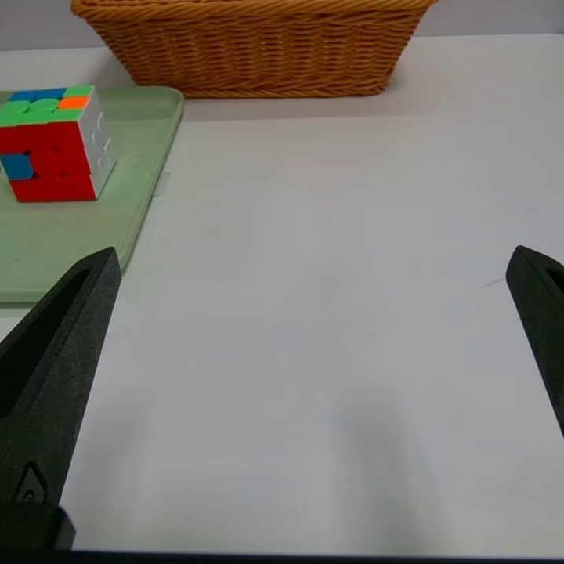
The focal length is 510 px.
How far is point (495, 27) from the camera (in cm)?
56.3
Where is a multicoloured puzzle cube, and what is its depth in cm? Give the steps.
Position in the image: (49, 134)
Opposite edges: (46, 89), (57, 200)
Apparent span = √((57 − 46)² + (200 − 89)²) = 112 px
Physical span ≈ 7.2 cm
Depth = focal length × physical span / apparent span = 510 × 7.2 / 112 = 32.8 cm
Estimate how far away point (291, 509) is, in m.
0.183
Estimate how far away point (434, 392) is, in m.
0.218
